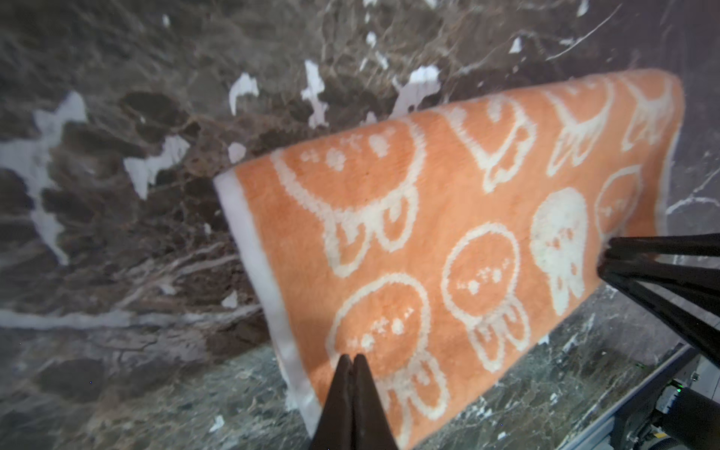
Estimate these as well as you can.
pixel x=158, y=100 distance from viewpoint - 7.5cm.
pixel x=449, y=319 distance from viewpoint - 12.1cm.
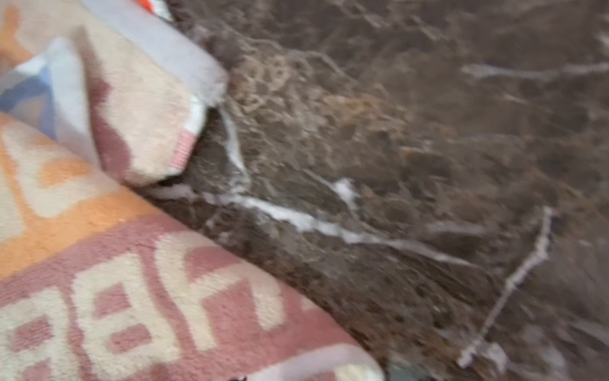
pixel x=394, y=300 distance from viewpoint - 11.3cm.
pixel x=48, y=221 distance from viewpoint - 13.2cm.
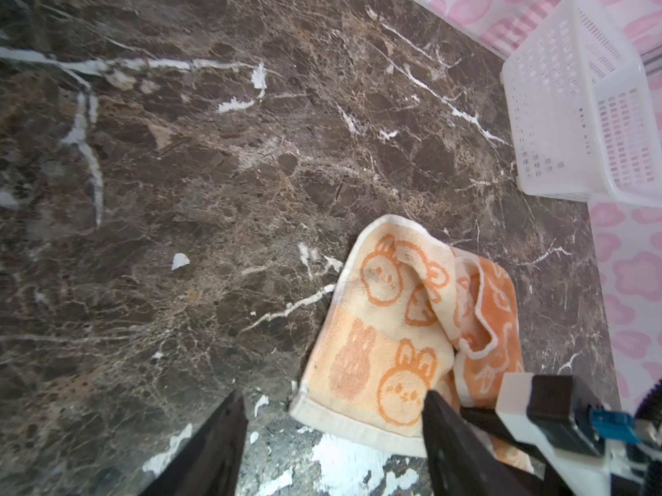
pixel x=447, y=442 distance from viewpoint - 7.3cm.
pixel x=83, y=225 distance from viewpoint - 14.9cm.
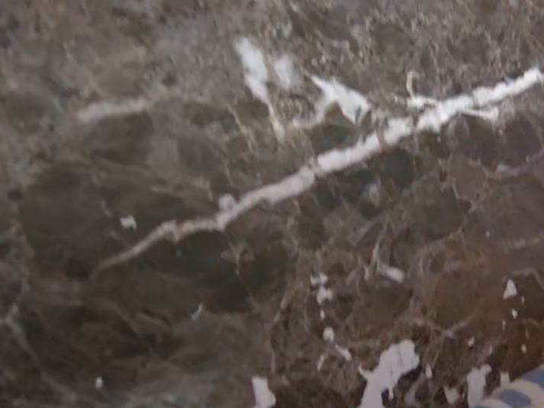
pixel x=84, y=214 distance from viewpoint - 15.1cm.
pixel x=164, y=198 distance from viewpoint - 15.6cm.
